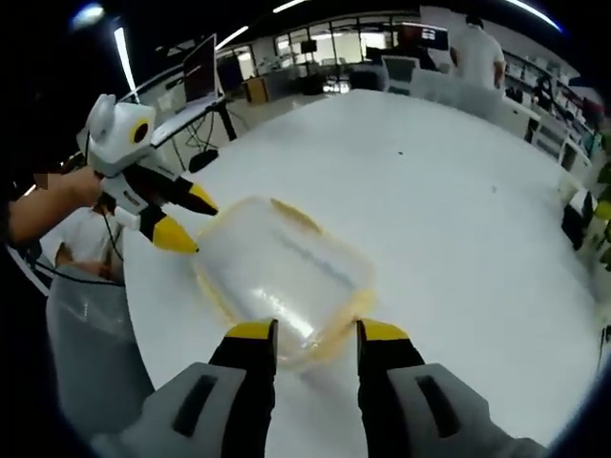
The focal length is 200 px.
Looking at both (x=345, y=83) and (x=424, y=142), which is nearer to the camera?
(x=424, y=142)

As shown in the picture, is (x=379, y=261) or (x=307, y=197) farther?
(x=307, y=197)

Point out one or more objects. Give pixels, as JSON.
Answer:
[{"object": "container", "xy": [282, 277]}]

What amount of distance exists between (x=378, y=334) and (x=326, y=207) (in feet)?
0.732

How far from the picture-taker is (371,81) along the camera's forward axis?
10.191 ft

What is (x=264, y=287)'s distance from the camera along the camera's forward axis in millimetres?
220

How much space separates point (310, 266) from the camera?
0.228 meters

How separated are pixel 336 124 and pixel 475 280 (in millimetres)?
503

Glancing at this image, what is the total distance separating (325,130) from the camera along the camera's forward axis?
489mm

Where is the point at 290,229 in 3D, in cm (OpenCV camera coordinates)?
(-3.2, -0.4, 27.8)

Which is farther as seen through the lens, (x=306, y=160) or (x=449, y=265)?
(x=306, y=160)

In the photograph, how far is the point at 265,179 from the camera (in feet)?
1.217

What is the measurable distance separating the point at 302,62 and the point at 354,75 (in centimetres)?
173.2

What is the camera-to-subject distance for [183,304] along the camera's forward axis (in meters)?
0.223

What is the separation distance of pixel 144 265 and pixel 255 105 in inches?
200.37

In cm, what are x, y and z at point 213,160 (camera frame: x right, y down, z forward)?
(-28.5, -20.3, 50.0)

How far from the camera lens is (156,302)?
0.753ft

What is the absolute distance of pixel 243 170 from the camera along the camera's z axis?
41.6cm
